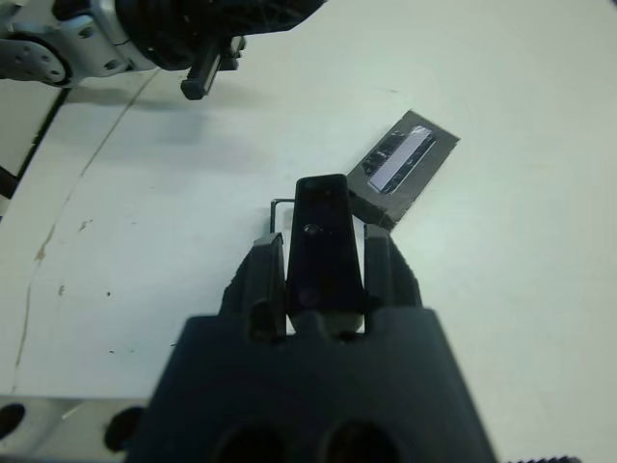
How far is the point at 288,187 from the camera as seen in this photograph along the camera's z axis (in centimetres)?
23.7

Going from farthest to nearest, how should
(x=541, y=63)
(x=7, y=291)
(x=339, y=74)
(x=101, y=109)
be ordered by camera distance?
(x=541, y=63) → (x=339, y=74) → (x=101, y=109) → (x=7, y=291)

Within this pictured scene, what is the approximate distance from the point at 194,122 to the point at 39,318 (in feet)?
0.614

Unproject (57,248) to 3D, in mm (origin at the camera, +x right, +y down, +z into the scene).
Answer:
(-184, 1, 199)

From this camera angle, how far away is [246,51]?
302mm

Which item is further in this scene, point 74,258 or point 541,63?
point 541,63

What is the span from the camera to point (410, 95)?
0.299 m

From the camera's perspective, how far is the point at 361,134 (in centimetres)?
26.9

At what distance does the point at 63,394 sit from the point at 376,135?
0.990 ft

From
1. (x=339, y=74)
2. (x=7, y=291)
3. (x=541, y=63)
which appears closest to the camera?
(x=7, y=291)

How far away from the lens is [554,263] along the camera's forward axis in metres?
0.231

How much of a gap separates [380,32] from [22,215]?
398 mm

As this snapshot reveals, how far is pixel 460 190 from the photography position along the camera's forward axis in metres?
0.253

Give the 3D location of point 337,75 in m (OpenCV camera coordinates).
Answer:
(0.020, -0.181, 0.301)

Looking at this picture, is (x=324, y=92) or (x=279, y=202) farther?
(x=324, y=92)

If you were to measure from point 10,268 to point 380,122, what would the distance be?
31.6 cm

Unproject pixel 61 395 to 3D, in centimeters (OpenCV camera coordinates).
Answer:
(-15.2, 8.8, 16.5)

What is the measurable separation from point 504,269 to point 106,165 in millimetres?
328

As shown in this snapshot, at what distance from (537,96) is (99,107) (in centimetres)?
45.1

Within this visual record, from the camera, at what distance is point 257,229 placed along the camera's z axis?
21.8cm

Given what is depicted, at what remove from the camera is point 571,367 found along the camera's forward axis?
198 mm

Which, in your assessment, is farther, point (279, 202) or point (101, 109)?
point (101, 109)

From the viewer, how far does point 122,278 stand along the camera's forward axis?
0.195 meters
